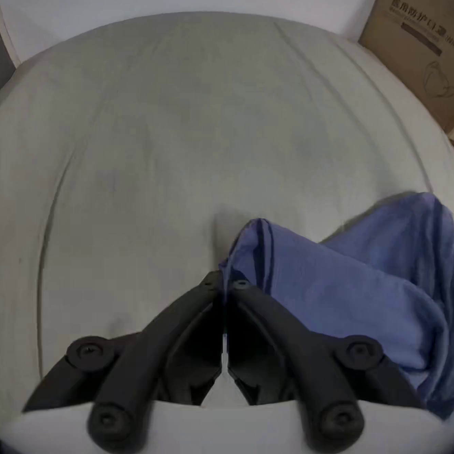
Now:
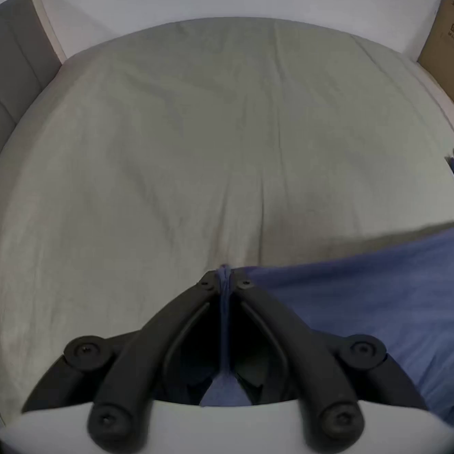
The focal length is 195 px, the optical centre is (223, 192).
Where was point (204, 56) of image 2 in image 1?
[103, 51]
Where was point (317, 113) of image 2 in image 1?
[160, 75]
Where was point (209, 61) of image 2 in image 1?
[103, 54]
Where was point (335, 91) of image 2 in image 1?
[195, 57]
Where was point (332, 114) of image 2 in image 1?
[176, 73]
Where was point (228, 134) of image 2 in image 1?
[81, 102]
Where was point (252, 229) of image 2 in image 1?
[65, 158]
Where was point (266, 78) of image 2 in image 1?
[135, 58]
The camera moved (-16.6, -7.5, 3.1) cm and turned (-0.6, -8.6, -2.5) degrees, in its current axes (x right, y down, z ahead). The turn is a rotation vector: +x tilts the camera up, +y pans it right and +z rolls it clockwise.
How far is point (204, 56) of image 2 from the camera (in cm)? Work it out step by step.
Match in image 1: (103, 51)
Lens distortion: too large to triangulate
Estimated depth ≈ 29.6 cm
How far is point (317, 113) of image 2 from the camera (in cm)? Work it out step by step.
Match in image 1: (160, 75)
Lens distortion: too large to triangulate
Estimated depth ≈ 21.7 cm
